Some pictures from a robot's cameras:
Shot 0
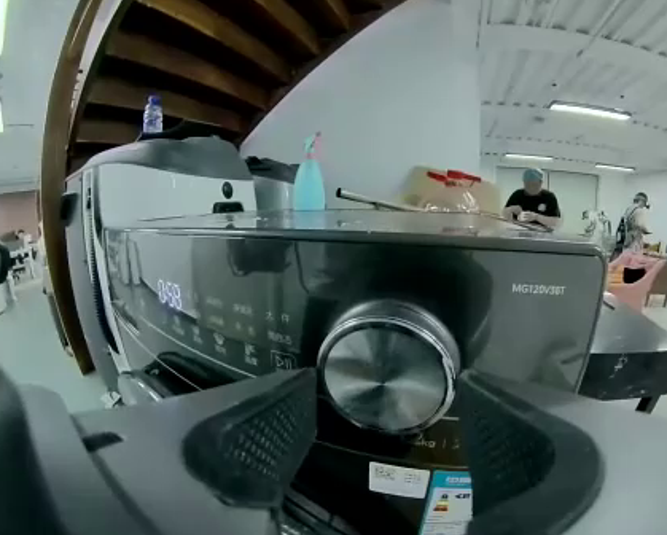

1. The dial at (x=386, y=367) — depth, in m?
0.095 meters
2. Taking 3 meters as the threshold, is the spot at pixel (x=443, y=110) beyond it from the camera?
No
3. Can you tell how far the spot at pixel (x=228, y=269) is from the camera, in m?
0.147 meters
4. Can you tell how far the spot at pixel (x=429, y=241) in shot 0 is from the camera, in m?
0.106 meters
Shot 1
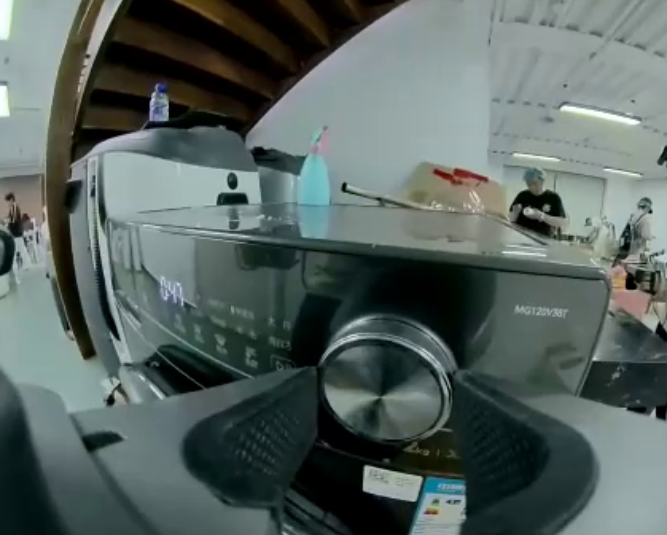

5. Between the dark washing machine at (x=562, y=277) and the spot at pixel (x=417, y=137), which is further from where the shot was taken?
The spot at pixel (x=417, y=137)
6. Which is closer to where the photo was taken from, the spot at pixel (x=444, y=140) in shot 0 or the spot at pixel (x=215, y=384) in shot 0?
The spot at pixel (x=215, y=384) in shot 0
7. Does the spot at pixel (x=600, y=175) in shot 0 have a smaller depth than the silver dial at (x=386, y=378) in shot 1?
No
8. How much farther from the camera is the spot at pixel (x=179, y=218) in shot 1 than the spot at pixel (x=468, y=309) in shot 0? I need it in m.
0.094 meters
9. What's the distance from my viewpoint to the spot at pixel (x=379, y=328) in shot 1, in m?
0.096 meters
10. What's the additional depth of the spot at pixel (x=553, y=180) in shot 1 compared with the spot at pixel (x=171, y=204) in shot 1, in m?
4.066 meters
